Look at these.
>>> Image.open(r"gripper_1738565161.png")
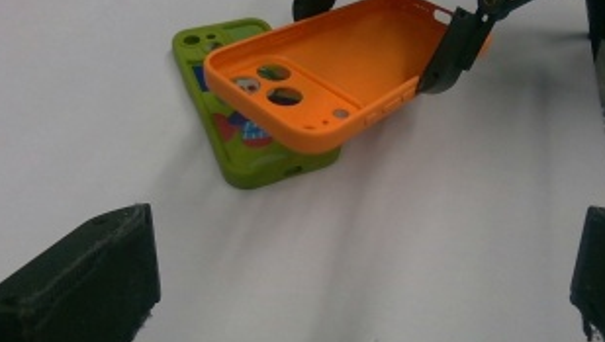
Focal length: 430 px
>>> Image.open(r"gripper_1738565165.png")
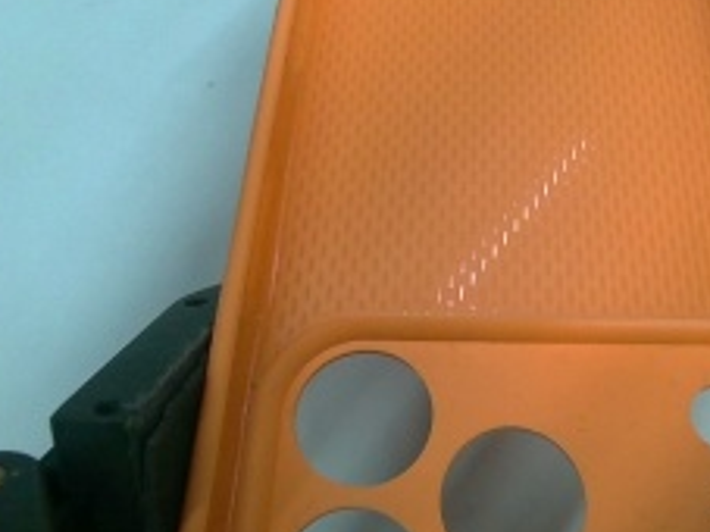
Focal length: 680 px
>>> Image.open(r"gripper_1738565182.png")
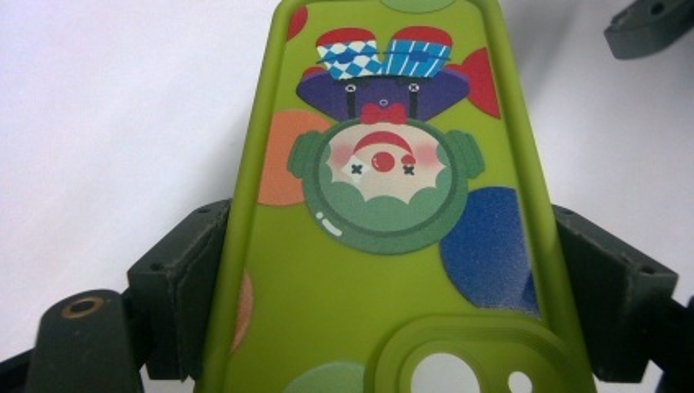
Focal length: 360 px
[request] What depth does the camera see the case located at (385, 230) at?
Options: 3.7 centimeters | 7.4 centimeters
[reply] 7.4 centimeters
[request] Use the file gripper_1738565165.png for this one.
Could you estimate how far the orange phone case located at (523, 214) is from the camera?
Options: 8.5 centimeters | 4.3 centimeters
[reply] 8.5 centimeters
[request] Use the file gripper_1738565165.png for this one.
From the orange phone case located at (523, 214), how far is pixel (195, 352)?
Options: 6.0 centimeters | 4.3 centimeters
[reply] 4.3 centimeters
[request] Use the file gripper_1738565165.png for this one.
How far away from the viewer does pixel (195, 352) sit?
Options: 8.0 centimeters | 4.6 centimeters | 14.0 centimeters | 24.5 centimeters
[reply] 8.0 centimeters
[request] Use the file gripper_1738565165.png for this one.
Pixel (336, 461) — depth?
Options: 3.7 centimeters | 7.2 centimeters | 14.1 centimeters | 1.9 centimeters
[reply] 14.1 centimeters
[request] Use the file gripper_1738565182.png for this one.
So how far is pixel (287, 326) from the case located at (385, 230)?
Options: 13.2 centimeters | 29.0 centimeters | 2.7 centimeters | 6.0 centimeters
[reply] 2.7 centimeters
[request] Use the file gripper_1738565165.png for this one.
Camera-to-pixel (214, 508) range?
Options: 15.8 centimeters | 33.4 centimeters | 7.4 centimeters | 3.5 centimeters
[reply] 7.4 centimeters
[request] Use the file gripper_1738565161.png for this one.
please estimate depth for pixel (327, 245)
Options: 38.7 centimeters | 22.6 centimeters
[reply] 22.6 centimeters
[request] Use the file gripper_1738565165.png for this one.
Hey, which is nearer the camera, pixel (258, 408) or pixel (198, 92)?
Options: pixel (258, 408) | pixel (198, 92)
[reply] pixel (258, 408)
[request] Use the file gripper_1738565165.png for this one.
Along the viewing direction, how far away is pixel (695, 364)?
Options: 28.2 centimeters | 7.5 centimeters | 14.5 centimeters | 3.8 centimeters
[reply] 7.5 centimeters
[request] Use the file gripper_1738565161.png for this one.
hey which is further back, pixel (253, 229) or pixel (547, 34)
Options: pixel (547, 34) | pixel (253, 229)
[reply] pixel (547, 34)
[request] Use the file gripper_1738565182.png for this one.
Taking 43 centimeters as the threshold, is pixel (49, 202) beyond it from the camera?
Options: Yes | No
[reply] No
